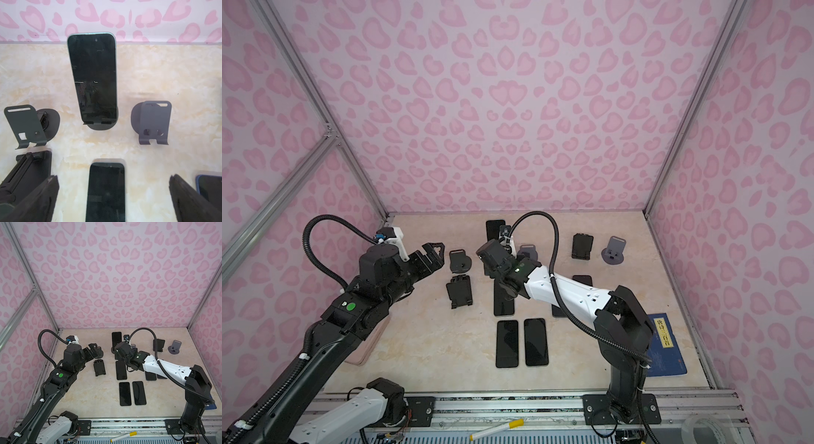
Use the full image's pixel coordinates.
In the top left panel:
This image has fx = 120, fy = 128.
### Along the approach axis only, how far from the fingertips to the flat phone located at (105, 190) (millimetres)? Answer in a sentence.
The forward offset of the flat phone located at (105, 190) from the gripper's fingertips along the tool axis is 85 mm.

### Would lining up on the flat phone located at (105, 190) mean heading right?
no

